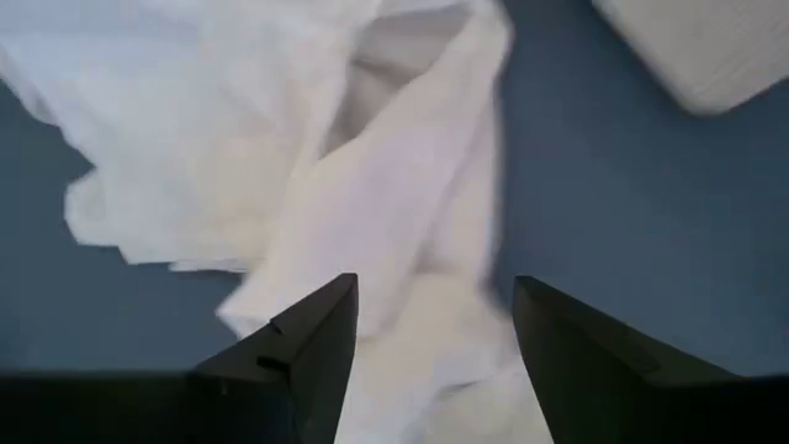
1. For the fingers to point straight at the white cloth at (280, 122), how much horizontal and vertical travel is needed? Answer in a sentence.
Jog 10.5 cm to the left and 1.9 cm up.
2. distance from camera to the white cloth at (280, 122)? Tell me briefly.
Approximately 32.4 cm.
